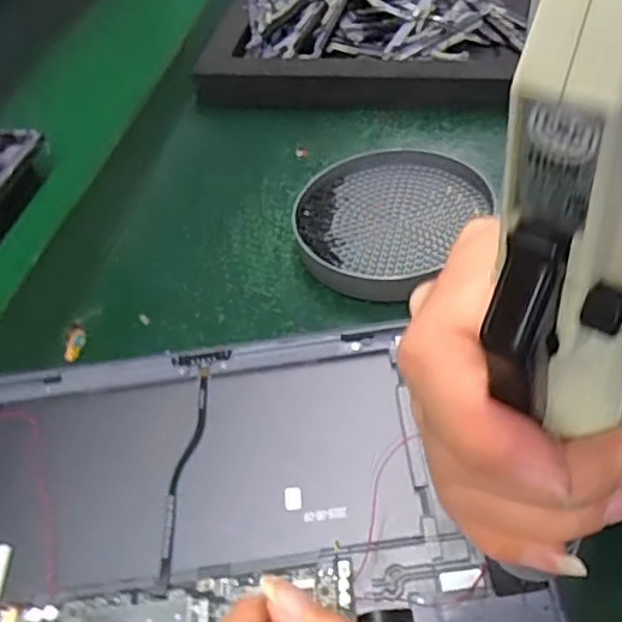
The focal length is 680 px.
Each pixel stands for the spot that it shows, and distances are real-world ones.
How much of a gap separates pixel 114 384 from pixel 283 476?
9.3cm

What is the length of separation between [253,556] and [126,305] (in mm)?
184

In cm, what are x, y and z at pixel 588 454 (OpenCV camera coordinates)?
(6.1, 3.2, 14.3)

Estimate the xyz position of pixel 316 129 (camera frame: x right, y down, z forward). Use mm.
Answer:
(5, -128, 486)

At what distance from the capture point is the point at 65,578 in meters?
0.255

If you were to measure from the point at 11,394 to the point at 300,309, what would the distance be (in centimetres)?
14.5

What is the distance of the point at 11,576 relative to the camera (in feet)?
0.852

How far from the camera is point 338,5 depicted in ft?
1.715

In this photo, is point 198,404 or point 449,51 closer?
point 198,404

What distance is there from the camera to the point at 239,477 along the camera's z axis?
0.912 ft

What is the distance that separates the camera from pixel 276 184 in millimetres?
452

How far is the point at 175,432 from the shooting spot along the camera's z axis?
0.970ft

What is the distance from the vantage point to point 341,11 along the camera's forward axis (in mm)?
521

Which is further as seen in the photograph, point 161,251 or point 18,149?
point 18,149

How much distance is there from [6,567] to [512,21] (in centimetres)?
48.9

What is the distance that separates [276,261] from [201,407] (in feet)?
0.404

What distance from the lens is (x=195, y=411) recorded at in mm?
302

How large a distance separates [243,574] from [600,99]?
0.208 metres

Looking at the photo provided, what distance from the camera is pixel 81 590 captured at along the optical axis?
25.0 centimetres

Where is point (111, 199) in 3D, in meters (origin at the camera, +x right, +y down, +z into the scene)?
(-0.131, -0.073, 0.465)

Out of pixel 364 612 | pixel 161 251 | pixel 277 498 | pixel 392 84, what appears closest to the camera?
pixel 364 612

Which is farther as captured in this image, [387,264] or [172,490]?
[387,264]

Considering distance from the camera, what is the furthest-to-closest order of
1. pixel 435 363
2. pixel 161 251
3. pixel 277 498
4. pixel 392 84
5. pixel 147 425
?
pixel 392 84 → pixel 161 251 → pixel 147 425 → pixel 277 498 → pixel 435 363
